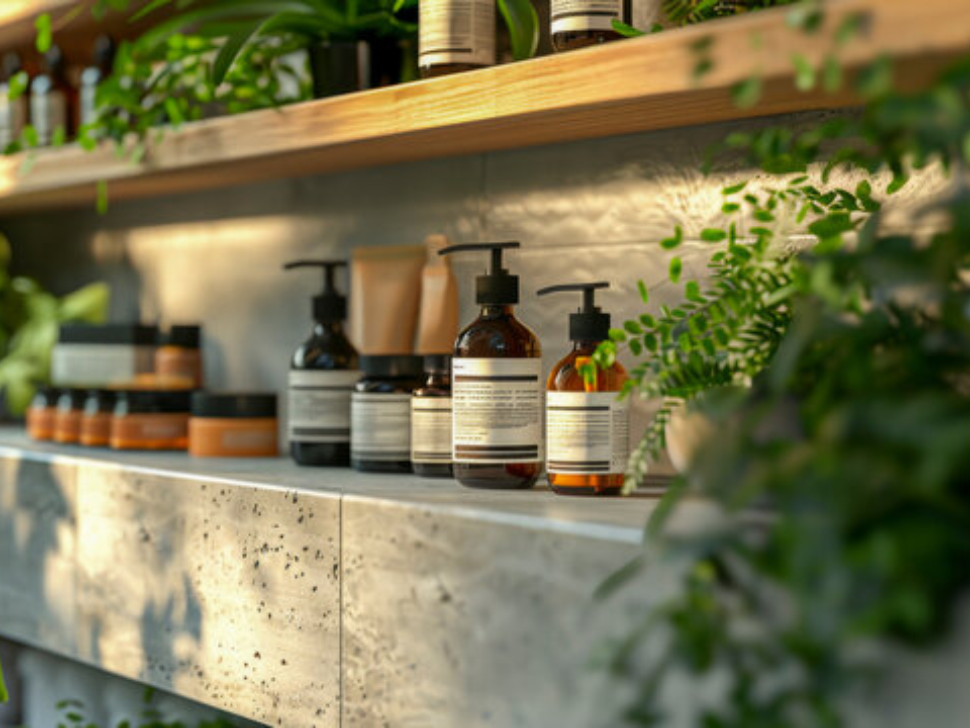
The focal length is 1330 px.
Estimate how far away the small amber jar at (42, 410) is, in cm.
171.5
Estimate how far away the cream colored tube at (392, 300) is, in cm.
143.4
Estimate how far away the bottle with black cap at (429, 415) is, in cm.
125.0
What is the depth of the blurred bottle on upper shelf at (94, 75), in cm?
181.5
